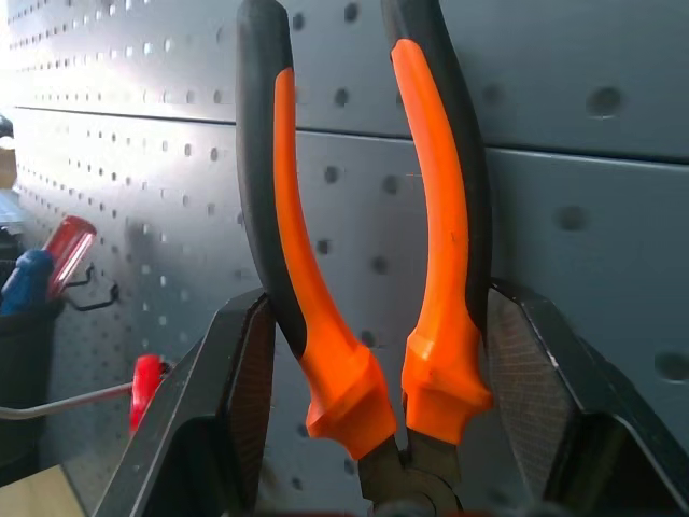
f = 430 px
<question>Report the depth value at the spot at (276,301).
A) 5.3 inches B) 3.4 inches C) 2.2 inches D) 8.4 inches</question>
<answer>B</answer>
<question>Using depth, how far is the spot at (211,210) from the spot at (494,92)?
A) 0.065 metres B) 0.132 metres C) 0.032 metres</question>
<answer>B</answer>
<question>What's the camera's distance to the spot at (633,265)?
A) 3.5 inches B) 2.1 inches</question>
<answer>A</answer>
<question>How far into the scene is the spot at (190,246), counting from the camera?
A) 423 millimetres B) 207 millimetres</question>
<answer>B</answer>
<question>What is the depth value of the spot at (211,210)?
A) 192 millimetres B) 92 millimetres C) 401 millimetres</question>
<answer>A</answer>
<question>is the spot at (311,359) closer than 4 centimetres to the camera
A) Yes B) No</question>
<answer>B</answer>
